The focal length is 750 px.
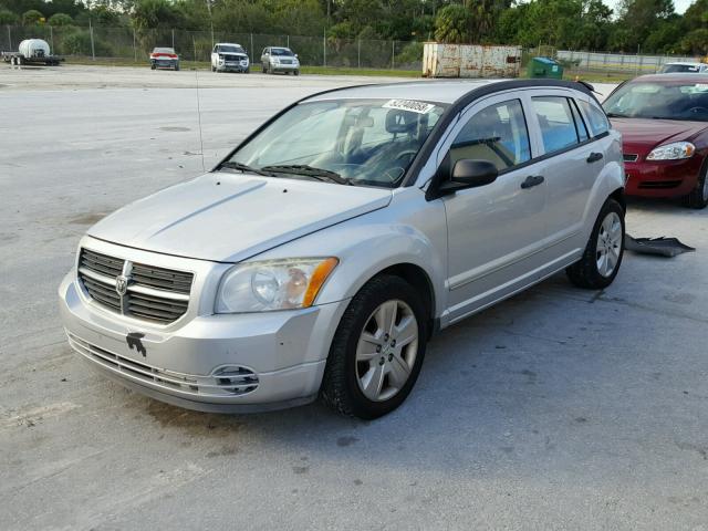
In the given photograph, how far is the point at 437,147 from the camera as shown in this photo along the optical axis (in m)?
4.27

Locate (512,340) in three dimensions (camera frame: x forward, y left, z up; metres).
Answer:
(4.96, -1.05, -0.50)

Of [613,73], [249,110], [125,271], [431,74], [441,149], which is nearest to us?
[125,271]

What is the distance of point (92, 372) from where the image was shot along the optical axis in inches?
171

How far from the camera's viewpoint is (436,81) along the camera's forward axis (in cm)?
549

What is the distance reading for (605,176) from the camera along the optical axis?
5.87 m

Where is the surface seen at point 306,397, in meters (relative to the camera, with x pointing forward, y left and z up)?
(3.52, 0.22, -0.62)

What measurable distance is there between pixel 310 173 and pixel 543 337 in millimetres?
1947

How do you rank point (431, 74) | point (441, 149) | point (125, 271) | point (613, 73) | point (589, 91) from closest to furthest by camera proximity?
1. point (125, 271)
2. point (441, 149)
3. point (589, 91)
4. point (431, 74)
5. point (613, 73)

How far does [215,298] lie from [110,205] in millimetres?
5928

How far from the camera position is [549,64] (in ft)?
120

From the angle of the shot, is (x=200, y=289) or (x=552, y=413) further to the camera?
(x=552, y=413)

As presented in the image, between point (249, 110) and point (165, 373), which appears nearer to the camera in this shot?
point (165, 373)

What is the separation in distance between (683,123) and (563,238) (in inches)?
206

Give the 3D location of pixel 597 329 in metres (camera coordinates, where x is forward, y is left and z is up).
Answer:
(5.20, -1.70, -0.44)

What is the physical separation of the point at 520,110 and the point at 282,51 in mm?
44928

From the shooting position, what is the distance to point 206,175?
4793 mm

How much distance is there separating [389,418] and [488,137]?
75.2 inches

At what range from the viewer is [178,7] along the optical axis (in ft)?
221

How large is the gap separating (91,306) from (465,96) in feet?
8.20

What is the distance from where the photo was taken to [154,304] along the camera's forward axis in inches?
137

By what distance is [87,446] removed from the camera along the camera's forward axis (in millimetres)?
3566
